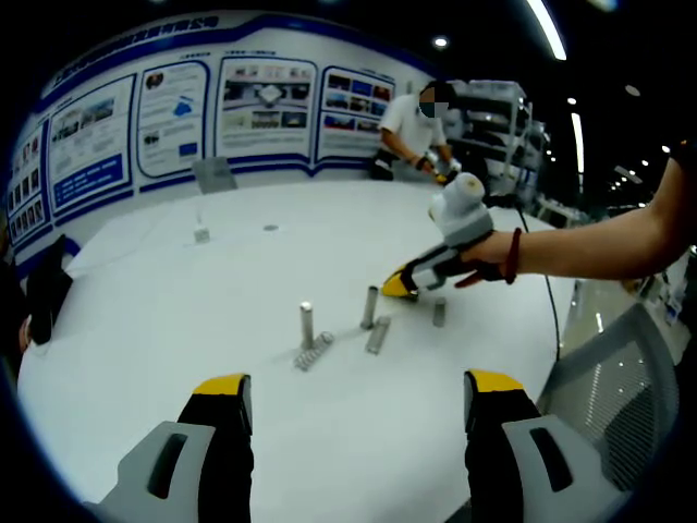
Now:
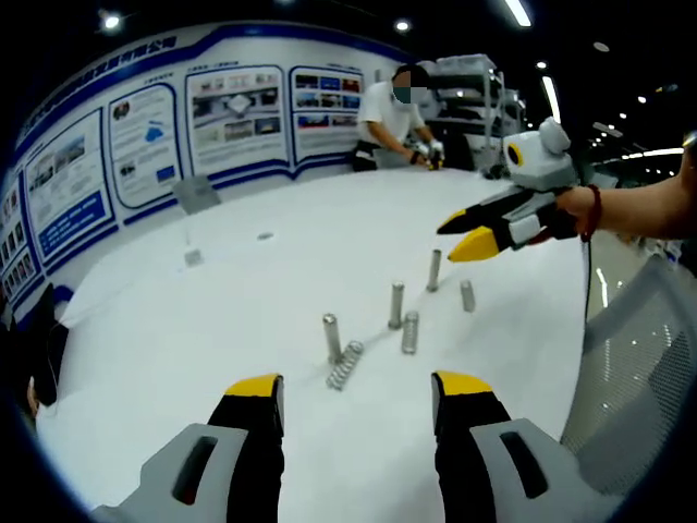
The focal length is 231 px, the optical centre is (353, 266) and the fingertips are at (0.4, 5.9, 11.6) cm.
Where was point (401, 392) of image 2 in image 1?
[363, 386]
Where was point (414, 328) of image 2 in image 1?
[383, 331]
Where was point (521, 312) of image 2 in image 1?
[488, 335]
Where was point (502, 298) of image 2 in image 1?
[472, 319]
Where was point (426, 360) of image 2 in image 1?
[388, 361]
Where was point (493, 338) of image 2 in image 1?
[457, 352]
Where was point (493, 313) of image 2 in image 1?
[461, 331]
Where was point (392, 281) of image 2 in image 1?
[371, 285]
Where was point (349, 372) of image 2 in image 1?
[316, 358]
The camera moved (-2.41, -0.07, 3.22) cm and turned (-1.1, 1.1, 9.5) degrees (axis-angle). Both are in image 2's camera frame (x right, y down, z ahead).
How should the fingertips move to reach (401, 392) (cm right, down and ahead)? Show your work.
Match in image 1: (363, 386)
Lens distortion: too large to triangulate
Depth by eye ~ 17.9 cm
Right of the camera ~ 4.2 cm
Down from the camera ~ 11.1 cm
Offset = (right, down, depth) - fingertips = (4.2, 11.1, 17.9) - (0.4, 5.9, 11.6) = (3.8, 5.2, 6.3) cm
Is that point where the fingertips would close? no
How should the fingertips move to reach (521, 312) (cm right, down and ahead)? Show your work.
Match in image 1: (488, 335)
Lens distortion: too large to triangulate
Depth by eye ~ 24.7 cm
Right of the camera ~ 22.5 cm
Down from the camera ~ 6.1 cm
Offset = (right, down, depth) - fingertips = (22.5, 6.1, 24.7) - (0.4, 5.9, 11.6) = (22.1, 0.2, 13.1) cm
Is that point where the fingertips would close? no
